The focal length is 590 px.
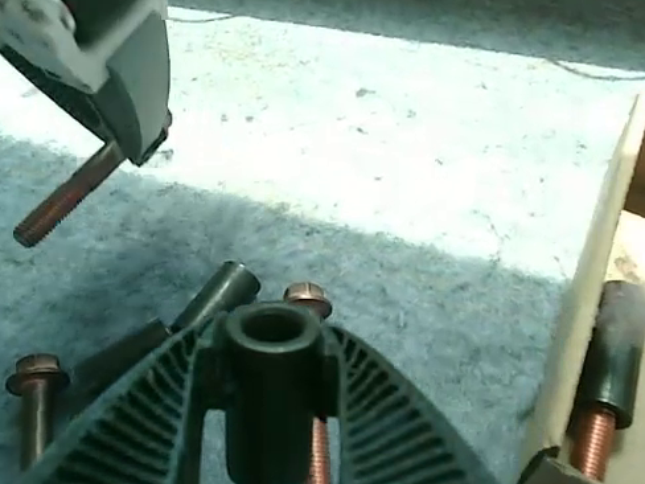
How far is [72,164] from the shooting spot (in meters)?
0.29

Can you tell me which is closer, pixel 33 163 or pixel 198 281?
pixel 198 281

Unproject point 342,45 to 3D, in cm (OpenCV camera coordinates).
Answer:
(1.2, -11.5, 34.5)

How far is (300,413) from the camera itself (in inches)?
4.67

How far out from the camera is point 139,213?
0.27 m

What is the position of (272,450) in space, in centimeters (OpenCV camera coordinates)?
(-1.0, 4.1, 12.0)

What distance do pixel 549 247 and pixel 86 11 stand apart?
190mm

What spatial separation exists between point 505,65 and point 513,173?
84 millimetres

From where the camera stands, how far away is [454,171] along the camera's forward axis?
27.4 centimetres

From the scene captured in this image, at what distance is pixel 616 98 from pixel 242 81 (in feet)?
0.64

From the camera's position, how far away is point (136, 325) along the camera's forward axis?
229 mm

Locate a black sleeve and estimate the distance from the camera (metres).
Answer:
[268,386], 0.113 metres

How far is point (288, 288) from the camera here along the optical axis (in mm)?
220

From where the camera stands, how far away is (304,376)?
0.12 meters

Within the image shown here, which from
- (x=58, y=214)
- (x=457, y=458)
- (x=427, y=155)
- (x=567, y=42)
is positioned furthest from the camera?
(x=567, y=42)

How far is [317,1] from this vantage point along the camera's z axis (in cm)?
37.7

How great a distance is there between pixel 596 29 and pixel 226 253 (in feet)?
0.81

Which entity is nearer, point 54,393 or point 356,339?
point 356,339

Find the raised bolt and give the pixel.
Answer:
(78,199)
